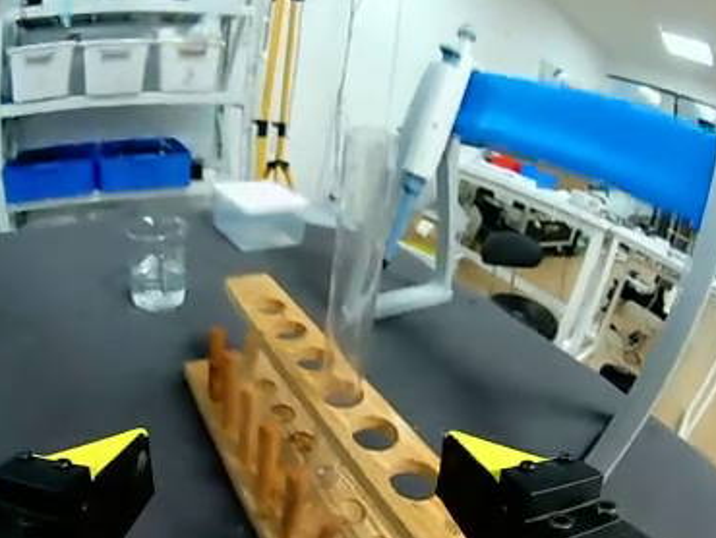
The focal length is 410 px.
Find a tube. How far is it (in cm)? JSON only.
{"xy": [370, 151], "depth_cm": 14.7}
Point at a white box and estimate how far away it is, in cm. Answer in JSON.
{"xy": [117, 62], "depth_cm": 131.4}
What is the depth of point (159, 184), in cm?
165.4
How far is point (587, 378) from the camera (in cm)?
35.5
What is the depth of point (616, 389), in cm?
33.8
